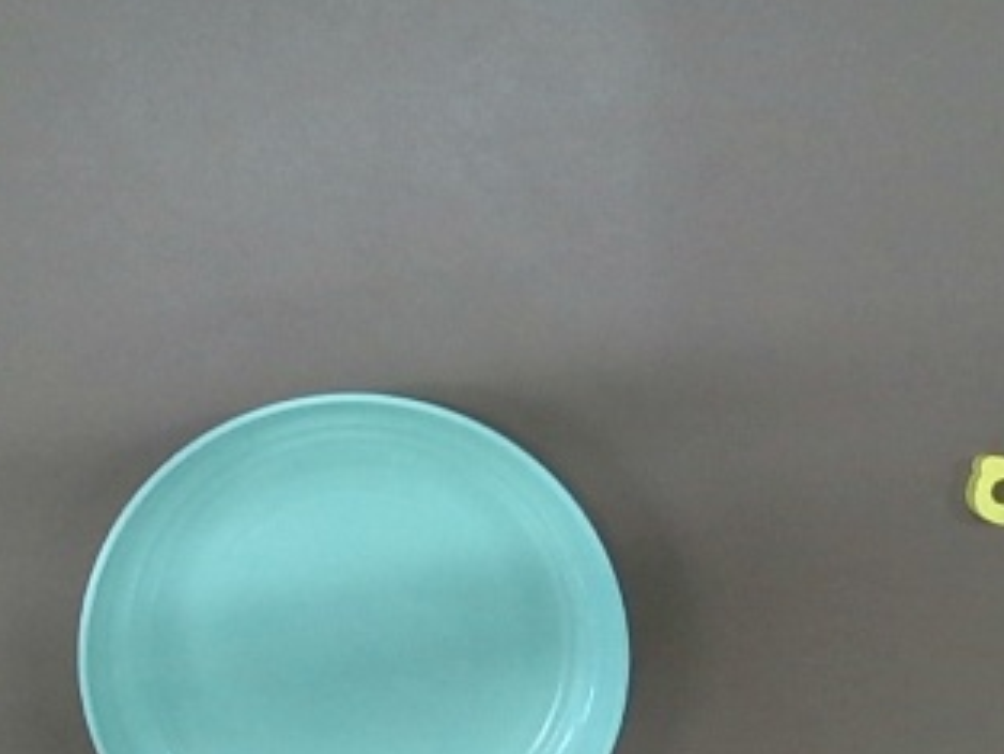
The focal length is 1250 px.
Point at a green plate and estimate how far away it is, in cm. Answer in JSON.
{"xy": [357, 665], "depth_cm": 46.7}
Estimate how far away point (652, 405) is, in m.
0.462
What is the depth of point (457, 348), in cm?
45.8
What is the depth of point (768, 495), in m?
0.467
